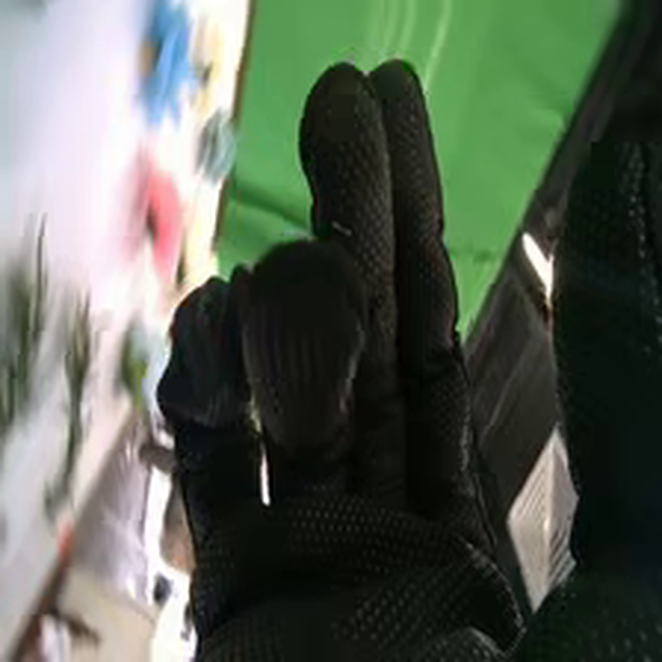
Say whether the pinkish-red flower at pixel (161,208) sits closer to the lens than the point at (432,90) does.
Yep.
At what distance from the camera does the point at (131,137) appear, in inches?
8.1 in.
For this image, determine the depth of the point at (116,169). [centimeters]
19.7 cm.
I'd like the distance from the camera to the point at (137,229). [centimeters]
23.6 cm.
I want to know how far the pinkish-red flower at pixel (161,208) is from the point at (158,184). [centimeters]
1.0 cm.
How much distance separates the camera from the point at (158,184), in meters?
0.239 m.
